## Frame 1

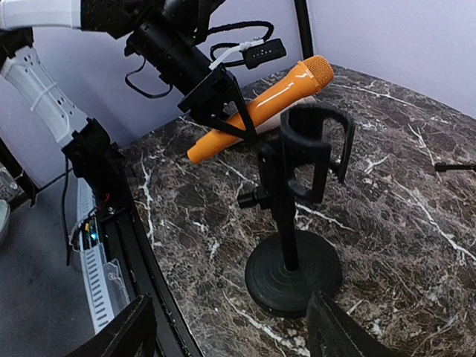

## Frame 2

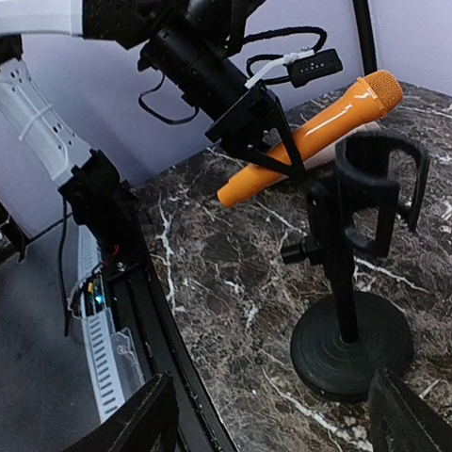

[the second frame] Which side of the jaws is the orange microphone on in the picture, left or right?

right

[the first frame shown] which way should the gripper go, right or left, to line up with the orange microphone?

right

